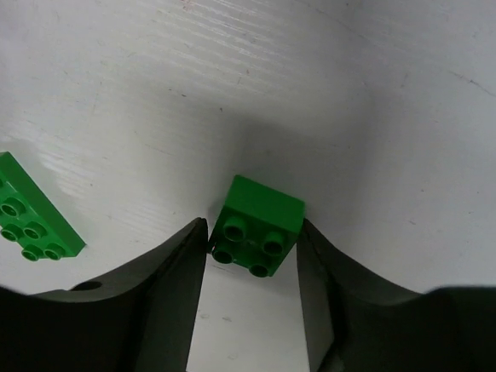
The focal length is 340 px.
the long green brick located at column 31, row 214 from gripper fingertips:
11 centimetres
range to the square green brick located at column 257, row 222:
13 centimetres
